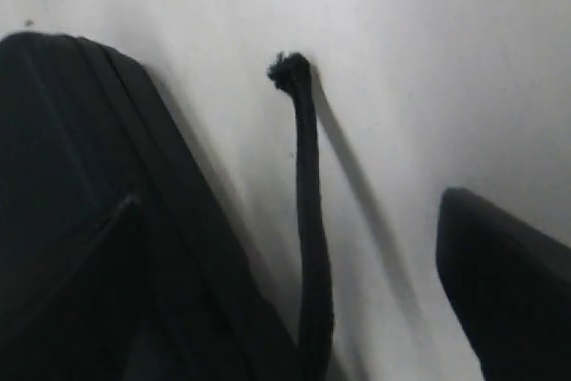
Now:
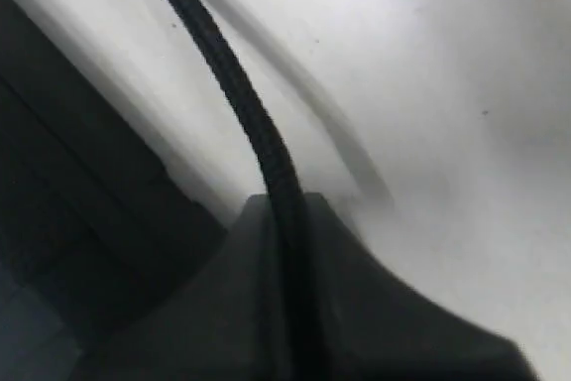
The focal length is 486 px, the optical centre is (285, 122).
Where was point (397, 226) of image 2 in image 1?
[441, 348]
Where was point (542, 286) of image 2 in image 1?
out of view
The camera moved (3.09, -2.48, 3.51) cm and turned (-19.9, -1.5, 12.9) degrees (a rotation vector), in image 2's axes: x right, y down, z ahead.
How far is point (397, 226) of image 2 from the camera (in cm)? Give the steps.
Same point in image 1: (441, 348)
Lens distortion: small
With the camera's turn undone = (441, 348) rotated by (19.9, 1.5, -12.9) degrees = (467, 130)
Disparity in y = 130 - 226 = -96 px
Pixels from centre = 130 - 122 = 8 px
Depth = (focal length * move down - pixels from centre * move ahead) / disparity = (486 * (-2.48) - 8 * 3.51) / (-96) = (-1205.28 - 28.08) / (-96) = -1233.36 / (-96) = 12.8 cm
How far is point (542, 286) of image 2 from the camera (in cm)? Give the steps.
Same point in image 1: out of view, so can't triangulate
Depth ~ 11.6 cm
